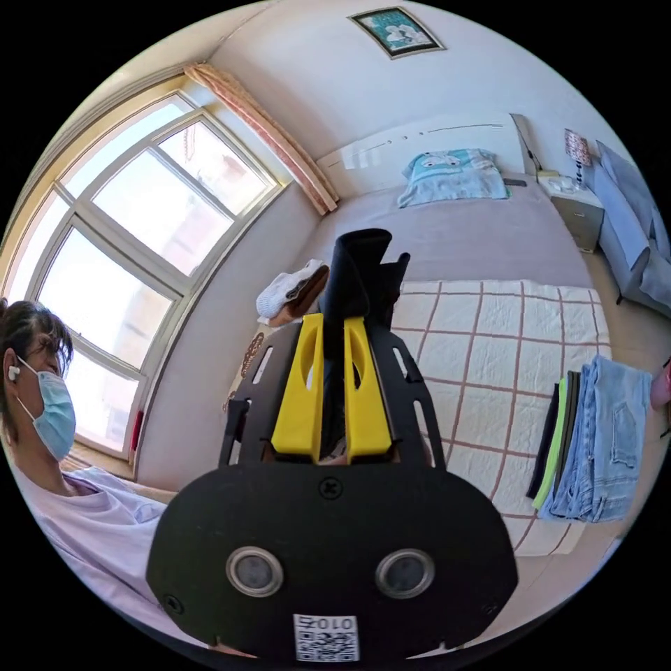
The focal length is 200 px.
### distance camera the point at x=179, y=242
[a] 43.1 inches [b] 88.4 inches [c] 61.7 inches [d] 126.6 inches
[a]

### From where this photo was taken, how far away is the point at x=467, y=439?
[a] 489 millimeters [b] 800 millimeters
[a]

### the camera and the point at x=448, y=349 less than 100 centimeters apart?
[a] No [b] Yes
[b]

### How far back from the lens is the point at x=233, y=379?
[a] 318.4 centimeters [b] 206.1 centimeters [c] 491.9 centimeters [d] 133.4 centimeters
[d]

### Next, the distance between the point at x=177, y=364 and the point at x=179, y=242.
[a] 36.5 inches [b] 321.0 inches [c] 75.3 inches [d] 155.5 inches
[a]

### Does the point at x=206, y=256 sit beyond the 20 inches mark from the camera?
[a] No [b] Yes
[b]

